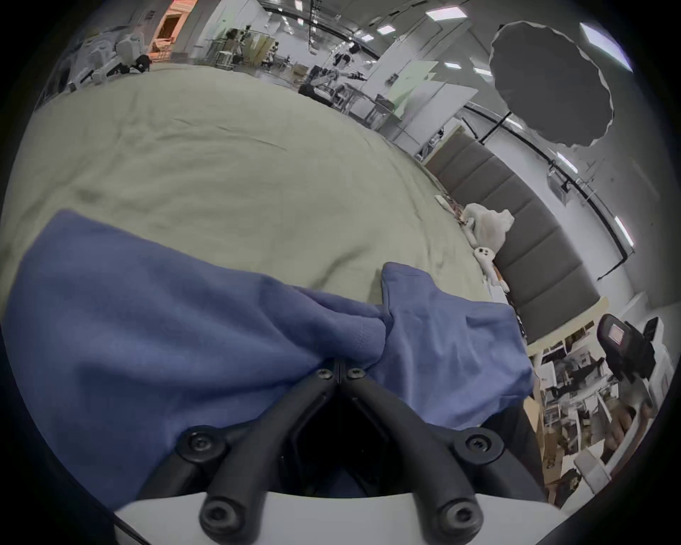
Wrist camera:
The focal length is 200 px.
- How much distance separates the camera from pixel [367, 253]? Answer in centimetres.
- roughly 18.3 centimetres
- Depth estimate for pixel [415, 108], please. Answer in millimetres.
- roughly 2511 millimetres
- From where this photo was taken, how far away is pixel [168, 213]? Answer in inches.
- roughly 3.6 inches
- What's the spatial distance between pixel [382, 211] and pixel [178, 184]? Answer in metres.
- roughly 0.230 metres
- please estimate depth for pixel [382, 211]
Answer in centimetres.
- roughly 25.6 centimetres
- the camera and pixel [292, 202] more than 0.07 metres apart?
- yes
